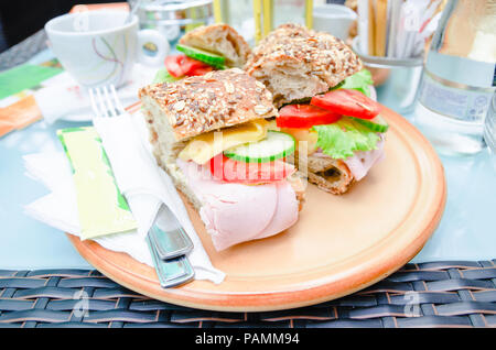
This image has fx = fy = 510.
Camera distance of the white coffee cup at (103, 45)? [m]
approx. 0.488 m

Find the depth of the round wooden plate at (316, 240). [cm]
approx. 35.5 cm

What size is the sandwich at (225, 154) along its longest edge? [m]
approx. 0.130 m

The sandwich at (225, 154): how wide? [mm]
approx. 88 mm

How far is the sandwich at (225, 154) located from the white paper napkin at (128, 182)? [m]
approx. 0.077 m

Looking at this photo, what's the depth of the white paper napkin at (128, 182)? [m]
approx. 0.375 m

